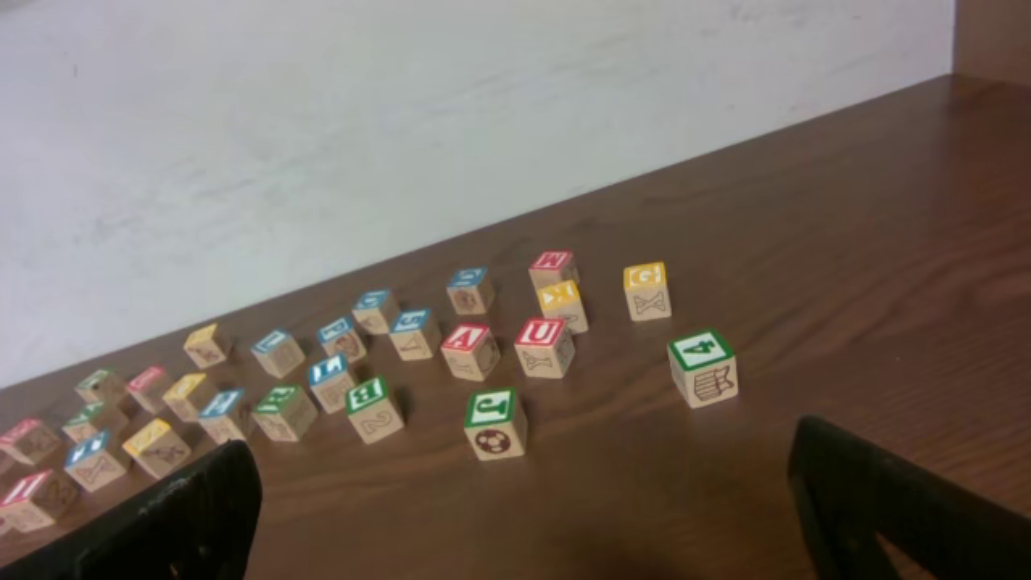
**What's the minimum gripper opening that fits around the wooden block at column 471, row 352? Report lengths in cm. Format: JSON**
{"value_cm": 4.0}

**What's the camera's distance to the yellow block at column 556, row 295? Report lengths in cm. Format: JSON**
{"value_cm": 40.2}

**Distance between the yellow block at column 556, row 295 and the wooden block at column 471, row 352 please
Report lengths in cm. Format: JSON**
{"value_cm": 7.9}

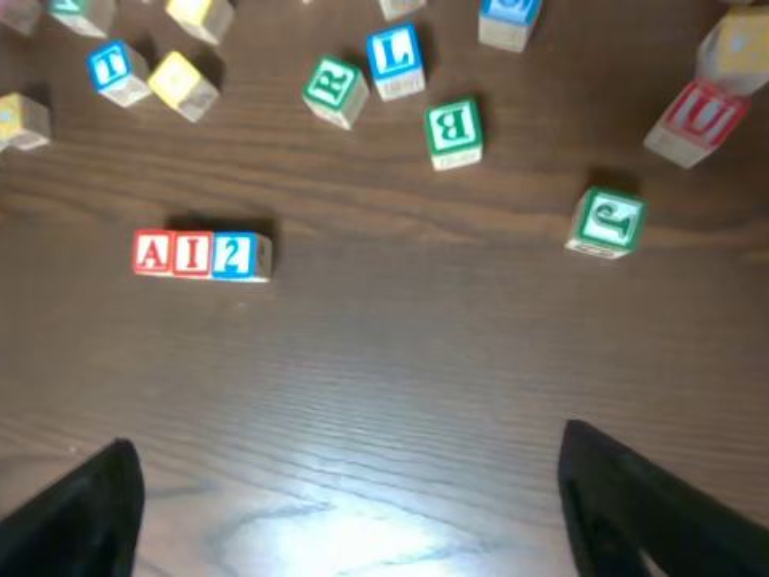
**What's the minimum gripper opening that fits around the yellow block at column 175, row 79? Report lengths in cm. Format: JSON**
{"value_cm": 3.0}

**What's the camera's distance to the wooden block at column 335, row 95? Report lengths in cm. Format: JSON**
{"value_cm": 32.7}

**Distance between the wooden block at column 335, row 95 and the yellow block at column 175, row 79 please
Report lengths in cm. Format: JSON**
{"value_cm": 11.7}

